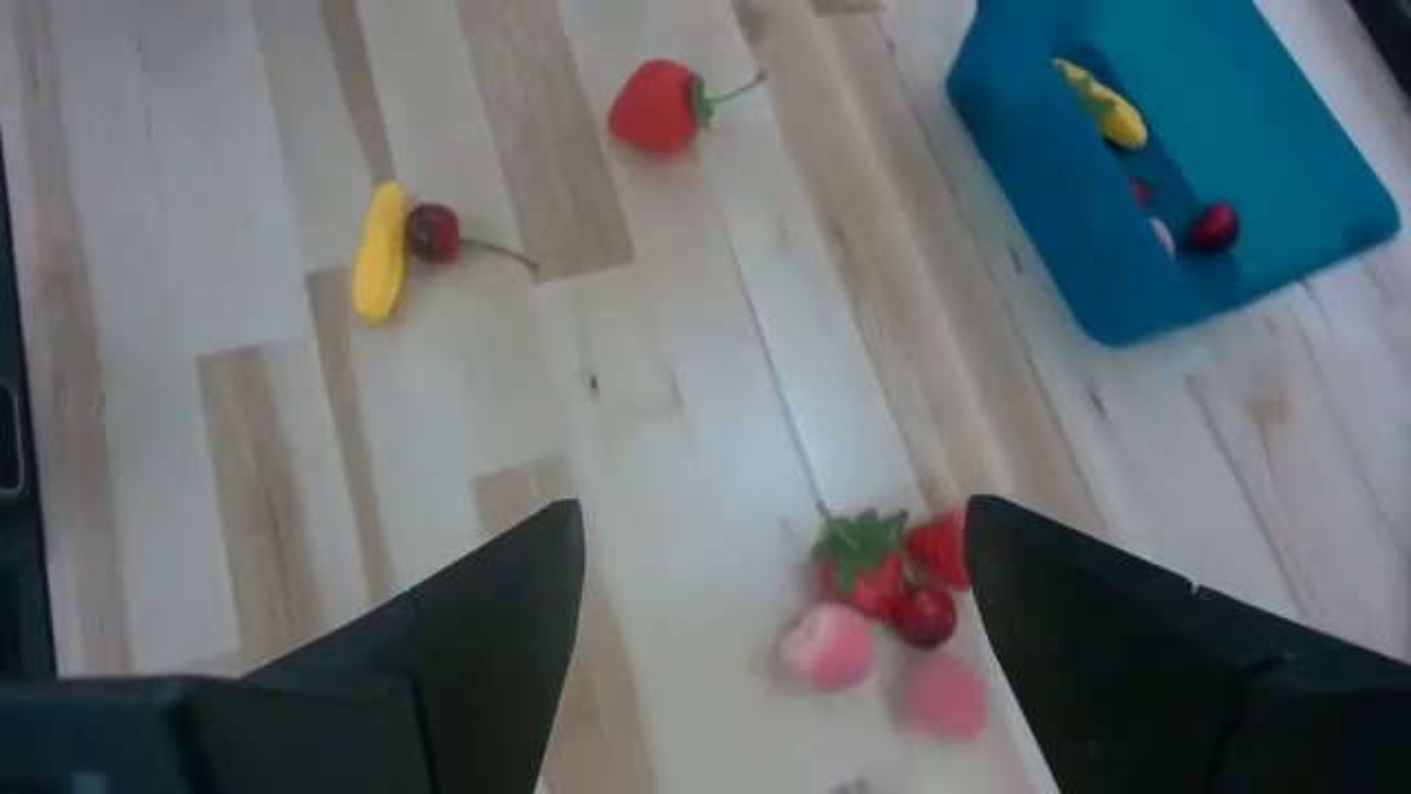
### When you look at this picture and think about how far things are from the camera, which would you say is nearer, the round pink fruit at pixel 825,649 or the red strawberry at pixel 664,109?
That would be the round pink fruit.

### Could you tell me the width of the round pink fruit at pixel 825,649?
Close to 3.3 cm.

